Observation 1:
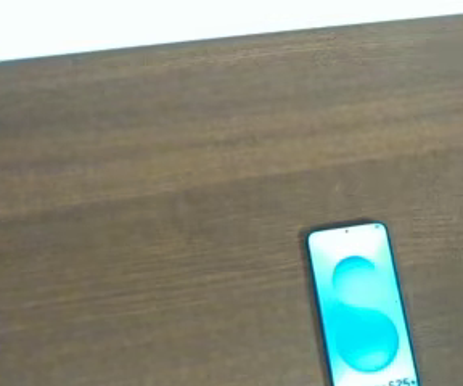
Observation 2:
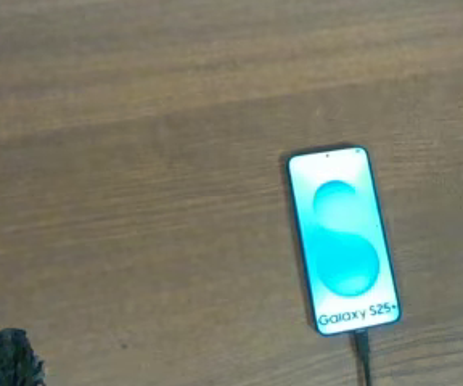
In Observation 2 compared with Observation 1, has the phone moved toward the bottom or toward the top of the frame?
Toward the top.

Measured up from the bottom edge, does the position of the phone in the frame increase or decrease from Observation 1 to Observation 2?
Increase.

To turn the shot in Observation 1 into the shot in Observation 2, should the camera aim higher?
No.

